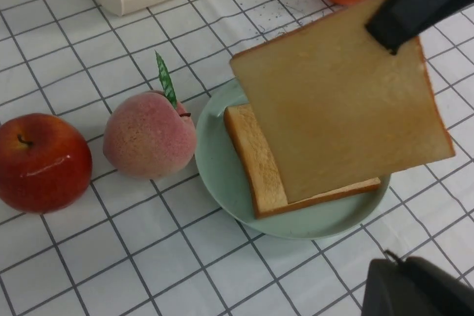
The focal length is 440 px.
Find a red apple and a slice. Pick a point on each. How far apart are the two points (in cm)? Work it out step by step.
Red apple: pixel (37, 157), depth ≈ 32.7 cm
Slice: pixel (341, 96), depth ≈ 28.1 cm
Gap across the image ≈ 21.6 cm
Depth gap = 32.7 − 28.1 = 4.6 cm
Straight-line distance = √(gap across the image² + depth gap²) = √(21.6² + 4.6²) = 22.1 cm
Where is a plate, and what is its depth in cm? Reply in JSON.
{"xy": [324, 220], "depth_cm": 40.8}
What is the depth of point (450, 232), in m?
0.424
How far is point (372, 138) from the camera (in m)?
0.283
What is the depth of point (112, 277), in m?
0.369
